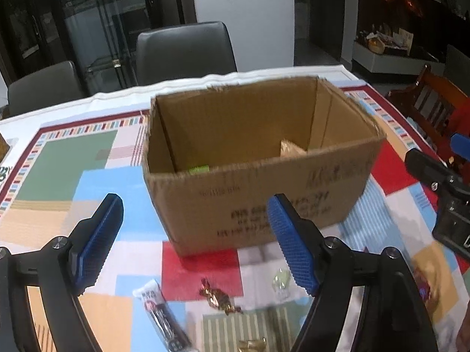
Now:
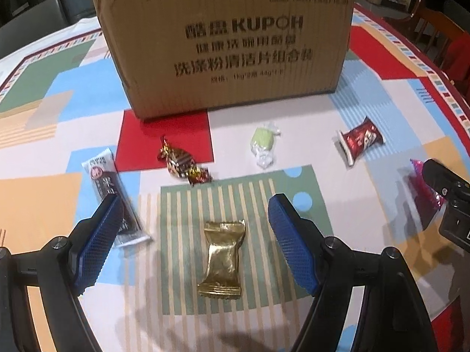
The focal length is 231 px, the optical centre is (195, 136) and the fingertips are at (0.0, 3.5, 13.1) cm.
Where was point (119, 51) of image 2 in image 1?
[171, 226]
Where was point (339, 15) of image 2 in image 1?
[360, 180]
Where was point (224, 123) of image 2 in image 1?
[251, 261]
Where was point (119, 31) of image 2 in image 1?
[172, 214]
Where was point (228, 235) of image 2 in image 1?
[254, 349]
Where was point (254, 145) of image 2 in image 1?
[275, 283]
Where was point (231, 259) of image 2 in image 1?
out of view
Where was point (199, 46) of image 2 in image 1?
[240, 221]
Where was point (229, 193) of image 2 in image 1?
[254, 320]
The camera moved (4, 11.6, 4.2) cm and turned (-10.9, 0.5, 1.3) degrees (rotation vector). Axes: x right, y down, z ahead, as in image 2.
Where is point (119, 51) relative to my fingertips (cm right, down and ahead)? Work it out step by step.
Same point in image 1: (171, 226)
Lens distortion: too large to triangulate
Depth: about 17.8 cm
Right of the camera: about -6.4 cm
Down from the camera: about -7.2 cm
From the fingertips = (right, down, depth) - fingertips = (-6.4, -7.2, 17.8) - (0.0, 3.5, 13.1) = (-6.4, -10.7, 4.7) cm
Between the fingers? no
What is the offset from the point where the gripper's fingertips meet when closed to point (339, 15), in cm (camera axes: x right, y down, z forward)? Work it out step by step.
Same point in image 1: (360, 180)
Lens distortion: too large to triangulate
Depth: about 16.0 cm
Right of the camera: about 13.3 cm
Down from the camera: about -11.2 cm
From the fingertips = (right, down, depth) - fingertips = (13.3, -11.2, 16.0) - (0.0, 3.5, 13.1) = (13.3, -14.7, 2.9) cm
Between the fingers? no
